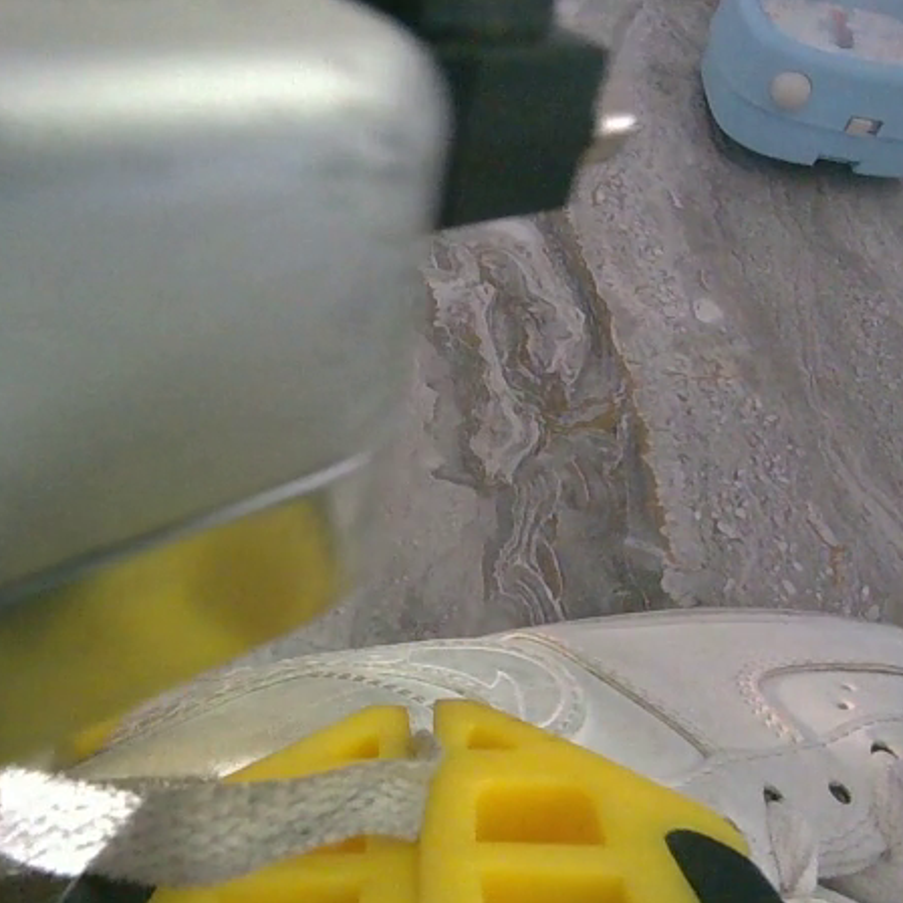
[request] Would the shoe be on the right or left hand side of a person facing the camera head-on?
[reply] Left.
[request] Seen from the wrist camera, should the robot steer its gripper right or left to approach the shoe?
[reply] Right.
